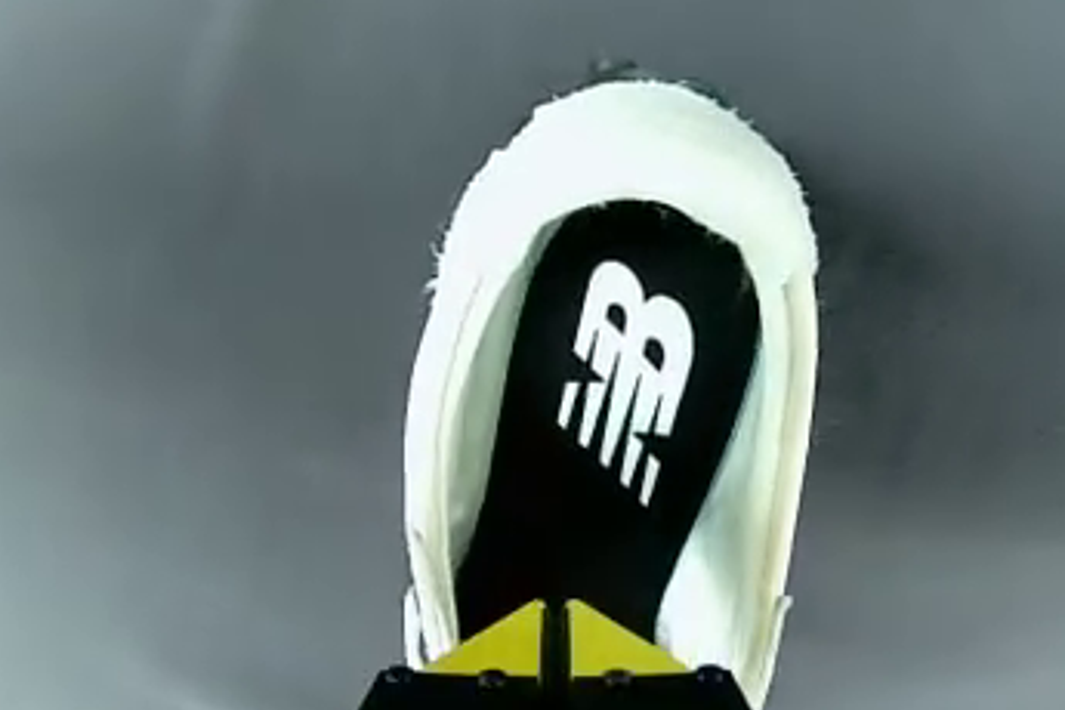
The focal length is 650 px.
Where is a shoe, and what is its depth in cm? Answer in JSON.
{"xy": [612, 381], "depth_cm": 15.9}
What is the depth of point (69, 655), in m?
0.273
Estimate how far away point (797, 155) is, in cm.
17.8
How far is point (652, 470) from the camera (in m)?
0.163
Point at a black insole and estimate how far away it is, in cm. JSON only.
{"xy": [640, 319], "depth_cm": 15.3}
